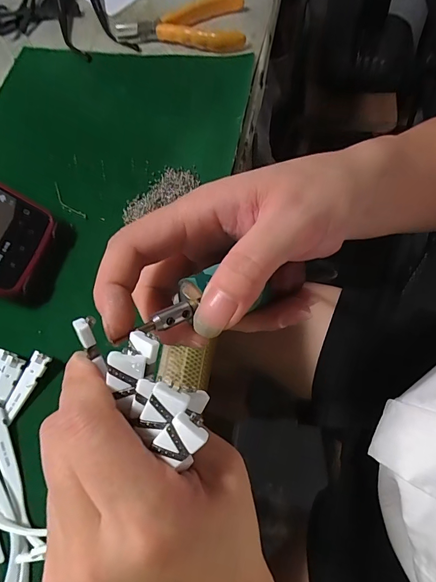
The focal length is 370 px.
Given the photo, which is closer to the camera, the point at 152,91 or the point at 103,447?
the point at 103,447

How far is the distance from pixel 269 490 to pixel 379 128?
3.037 ft

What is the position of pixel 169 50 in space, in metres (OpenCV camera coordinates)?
(-0.052, -0.267, 0.445)

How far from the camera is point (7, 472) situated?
247 mm

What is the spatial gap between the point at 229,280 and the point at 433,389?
0.157 metres

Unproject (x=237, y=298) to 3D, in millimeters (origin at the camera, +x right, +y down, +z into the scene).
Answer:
(8, 4, 150)

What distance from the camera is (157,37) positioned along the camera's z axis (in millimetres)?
445

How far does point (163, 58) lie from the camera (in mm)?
436

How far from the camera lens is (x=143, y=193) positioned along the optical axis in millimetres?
349

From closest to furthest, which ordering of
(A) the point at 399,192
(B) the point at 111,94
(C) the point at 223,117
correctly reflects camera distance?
(A) the point at 399,192 → (C) the point at 223,117 → (B) the point at 111,94

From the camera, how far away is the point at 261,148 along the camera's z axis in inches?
33.57

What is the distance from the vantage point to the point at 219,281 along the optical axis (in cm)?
15.3

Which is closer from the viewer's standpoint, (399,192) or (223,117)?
(399,192)

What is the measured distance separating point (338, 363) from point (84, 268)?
0.313m

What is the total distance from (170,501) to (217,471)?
1.38 inches

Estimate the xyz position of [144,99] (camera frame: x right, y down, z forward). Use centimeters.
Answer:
(-7.4, -19.3, 40.4)

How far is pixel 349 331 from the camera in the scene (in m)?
0.443

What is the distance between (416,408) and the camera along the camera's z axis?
225 mm

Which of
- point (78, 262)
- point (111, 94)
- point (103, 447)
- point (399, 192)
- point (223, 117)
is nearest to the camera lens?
point (103, 447)

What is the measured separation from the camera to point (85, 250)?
33.0 centimetres

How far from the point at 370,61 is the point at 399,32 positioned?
23.8cm

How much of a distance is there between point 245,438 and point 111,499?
936mm

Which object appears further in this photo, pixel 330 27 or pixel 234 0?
pixel 330 27
